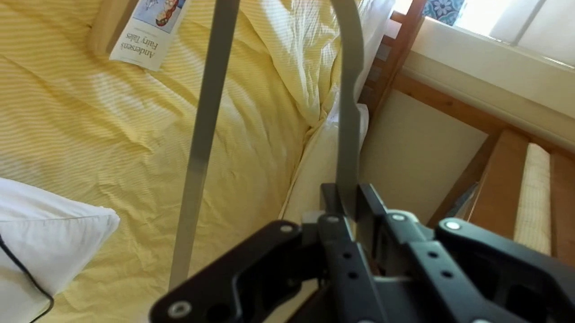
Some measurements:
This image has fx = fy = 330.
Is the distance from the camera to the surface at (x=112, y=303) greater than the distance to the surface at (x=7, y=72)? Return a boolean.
true

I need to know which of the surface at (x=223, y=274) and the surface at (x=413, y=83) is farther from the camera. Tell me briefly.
I'd go with the surface at (x=413, y=83).

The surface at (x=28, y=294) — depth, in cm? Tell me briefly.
Close to 46.3 centimetres.

